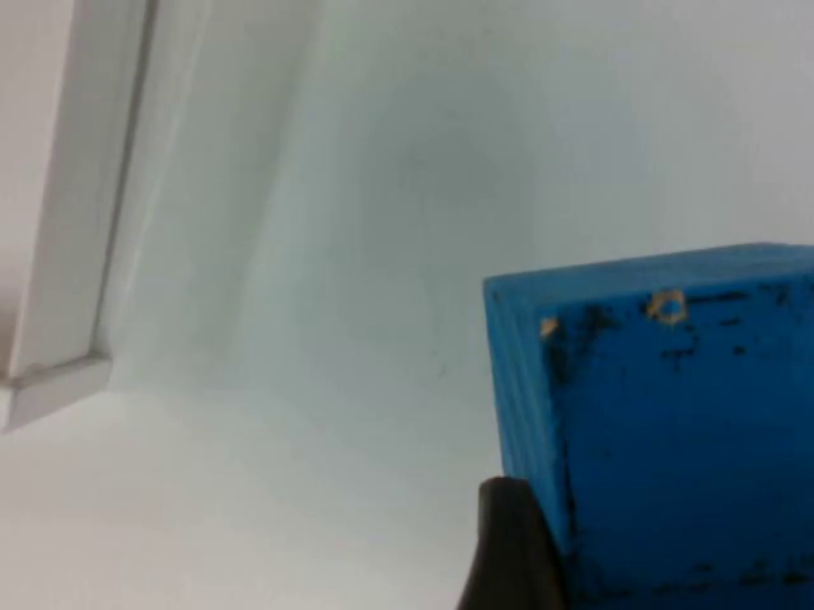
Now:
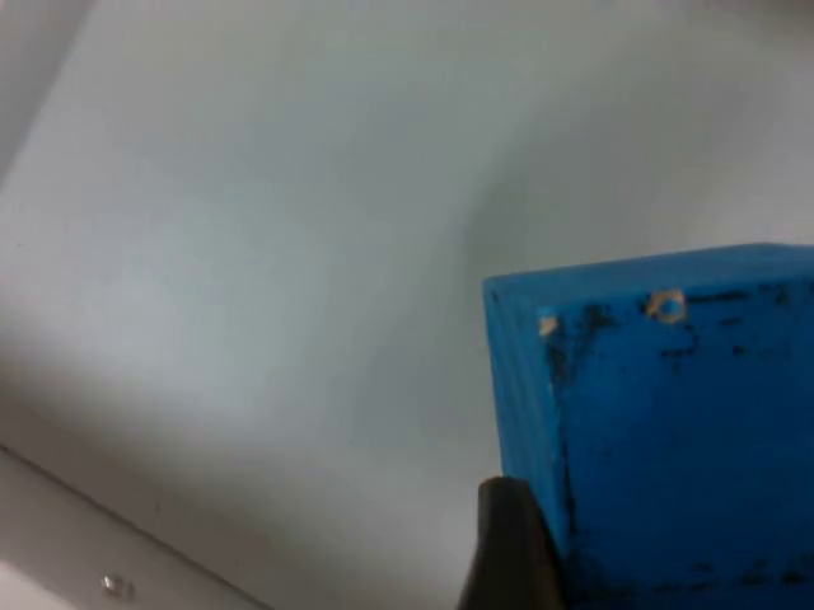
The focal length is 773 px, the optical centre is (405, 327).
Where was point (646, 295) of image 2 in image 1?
on the gripper
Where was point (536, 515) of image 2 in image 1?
on the gripper
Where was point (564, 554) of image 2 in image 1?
on the gripper
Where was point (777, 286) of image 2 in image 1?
on the gripper
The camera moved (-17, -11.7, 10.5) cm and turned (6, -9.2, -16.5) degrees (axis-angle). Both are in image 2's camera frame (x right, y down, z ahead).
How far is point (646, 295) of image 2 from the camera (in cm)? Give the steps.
Match in image 1: it moves with the camera, so can't triangulate
Depth ≈ 9.6 cm
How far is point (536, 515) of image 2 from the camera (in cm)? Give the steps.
Match in image 1: it moves with the camera, so can't triangulate
Depth ≈ 10.1 cm
